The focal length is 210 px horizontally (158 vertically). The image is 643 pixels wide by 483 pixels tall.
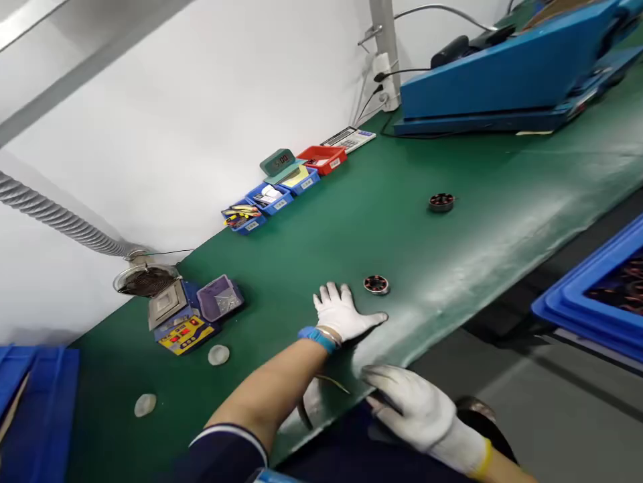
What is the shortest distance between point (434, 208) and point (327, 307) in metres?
0.392

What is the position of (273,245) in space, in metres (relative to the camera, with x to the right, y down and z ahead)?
(-0.176, 0.016, 0.736)

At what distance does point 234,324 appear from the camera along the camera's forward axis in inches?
21.13

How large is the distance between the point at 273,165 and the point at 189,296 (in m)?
0.686

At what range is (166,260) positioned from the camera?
0.807 m

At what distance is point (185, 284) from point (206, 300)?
0.101 meters

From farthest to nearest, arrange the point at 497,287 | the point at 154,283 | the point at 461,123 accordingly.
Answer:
the point at 461,123 > the point at 154,283 > the point at 497,287

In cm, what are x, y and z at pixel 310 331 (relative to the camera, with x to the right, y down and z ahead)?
(-2.3, 21.4, 38.4)

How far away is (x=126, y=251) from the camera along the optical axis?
0.628m

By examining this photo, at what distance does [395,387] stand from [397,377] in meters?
0.018

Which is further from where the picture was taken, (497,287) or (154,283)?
(154,283)

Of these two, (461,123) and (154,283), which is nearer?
(154,283)

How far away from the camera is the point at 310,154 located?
2.995ft

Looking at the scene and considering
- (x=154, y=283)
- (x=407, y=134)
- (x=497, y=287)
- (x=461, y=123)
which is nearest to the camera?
(x=497, y=287)

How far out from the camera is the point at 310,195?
796 millimetres

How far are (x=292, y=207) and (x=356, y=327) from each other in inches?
21.71

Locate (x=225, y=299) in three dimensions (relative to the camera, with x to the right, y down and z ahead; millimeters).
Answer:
(-301, 238, 609)

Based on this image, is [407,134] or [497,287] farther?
[407,134]

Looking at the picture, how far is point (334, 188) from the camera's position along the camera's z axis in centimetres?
80.6

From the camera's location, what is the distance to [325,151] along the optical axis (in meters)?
0.911

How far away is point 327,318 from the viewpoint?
44.9 centimetres

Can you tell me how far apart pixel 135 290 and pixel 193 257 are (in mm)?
283

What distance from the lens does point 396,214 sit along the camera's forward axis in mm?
728
